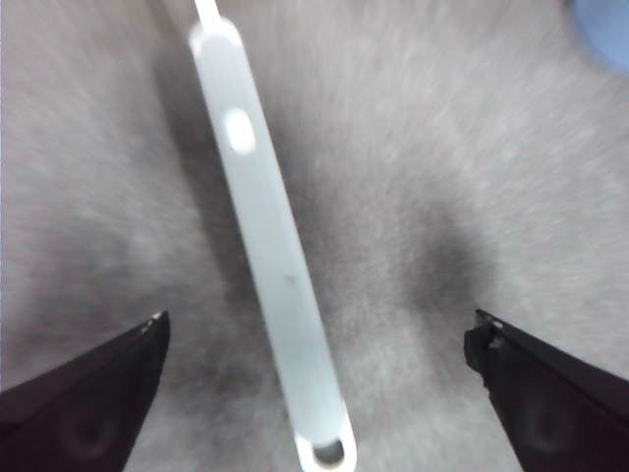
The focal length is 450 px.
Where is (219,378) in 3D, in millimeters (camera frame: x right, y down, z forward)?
(-36, 49, 156)

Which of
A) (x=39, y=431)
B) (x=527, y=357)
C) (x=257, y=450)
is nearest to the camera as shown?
(x=39, y=431)

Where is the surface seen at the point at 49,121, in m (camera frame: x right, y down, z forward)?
(-0.104, -0.044, 0.171)

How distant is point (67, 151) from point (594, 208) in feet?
0.698

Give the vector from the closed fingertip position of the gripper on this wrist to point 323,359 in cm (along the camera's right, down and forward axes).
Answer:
(0.1, 1.5, 1.9)

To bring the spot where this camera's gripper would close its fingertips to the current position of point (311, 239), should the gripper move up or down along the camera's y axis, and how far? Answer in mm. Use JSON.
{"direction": "up", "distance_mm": 26}

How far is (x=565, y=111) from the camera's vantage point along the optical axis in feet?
0.653

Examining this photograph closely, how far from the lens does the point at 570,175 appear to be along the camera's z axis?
7.56 inches

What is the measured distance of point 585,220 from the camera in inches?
7.40

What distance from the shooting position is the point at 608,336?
17.7 centimetres

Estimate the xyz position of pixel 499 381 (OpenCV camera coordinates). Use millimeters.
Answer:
(46, 37, 116)

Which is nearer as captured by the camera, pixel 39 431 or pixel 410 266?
pixel 39 431

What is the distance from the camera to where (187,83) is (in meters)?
0.181

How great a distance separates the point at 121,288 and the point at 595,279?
0.602ft

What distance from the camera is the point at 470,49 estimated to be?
20.1cm

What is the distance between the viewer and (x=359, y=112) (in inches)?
7.37

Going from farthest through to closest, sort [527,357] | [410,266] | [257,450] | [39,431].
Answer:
[410,266], [257,450], [527,357], [39,431]

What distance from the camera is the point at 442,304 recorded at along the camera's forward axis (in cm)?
17.2

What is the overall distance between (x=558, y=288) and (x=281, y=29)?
6.19 inches

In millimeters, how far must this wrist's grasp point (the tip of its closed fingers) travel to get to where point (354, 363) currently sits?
38

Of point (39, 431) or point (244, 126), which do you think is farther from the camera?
point (244, 126)

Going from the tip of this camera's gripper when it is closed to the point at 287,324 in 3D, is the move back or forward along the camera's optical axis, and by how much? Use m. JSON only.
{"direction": "forward", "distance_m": 0.019}

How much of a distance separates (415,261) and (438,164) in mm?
43

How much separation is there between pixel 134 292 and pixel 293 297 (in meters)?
0.057

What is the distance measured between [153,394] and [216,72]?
11.0 cm

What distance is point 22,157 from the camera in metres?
0.166
